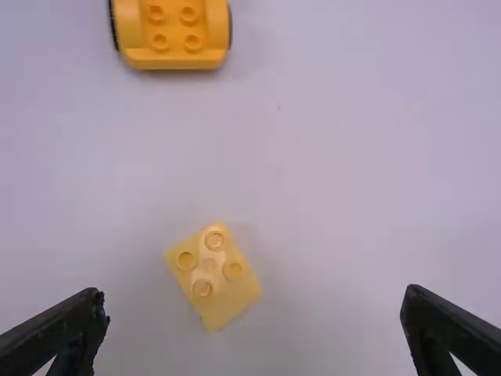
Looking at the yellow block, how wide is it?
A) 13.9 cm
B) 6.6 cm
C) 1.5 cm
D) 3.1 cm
D) 3.1 cm
